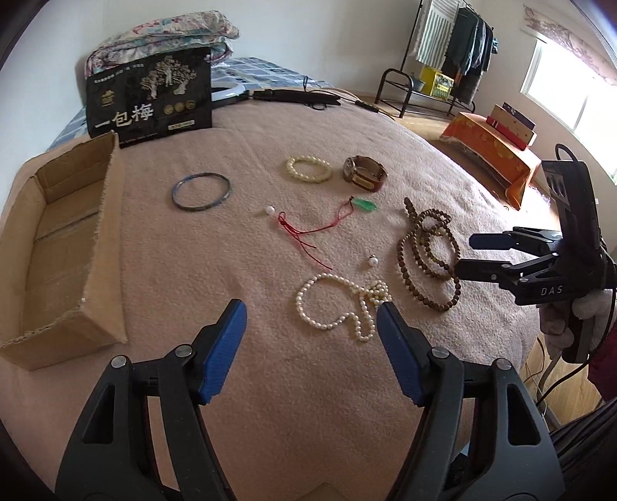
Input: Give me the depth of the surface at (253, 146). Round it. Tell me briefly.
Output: Around 32 cm.
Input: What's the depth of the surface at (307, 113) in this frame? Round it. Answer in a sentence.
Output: The surface at (307, 113) sits about 45 cm away.
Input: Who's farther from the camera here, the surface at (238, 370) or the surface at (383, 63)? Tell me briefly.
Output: Probably the surface at (383, 63).
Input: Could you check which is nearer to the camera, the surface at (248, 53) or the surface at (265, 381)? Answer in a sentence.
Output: The surface at (265, 381) is closer to the camera.
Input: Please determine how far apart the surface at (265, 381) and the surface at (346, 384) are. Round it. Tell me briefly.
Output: approx 6 cm
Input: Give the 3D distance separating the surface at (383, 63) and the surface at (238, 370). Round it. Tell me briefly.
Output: approx 247 cm
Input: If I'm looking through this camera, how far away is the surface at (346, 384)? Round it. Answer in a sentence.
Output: It's about 15 cm away.
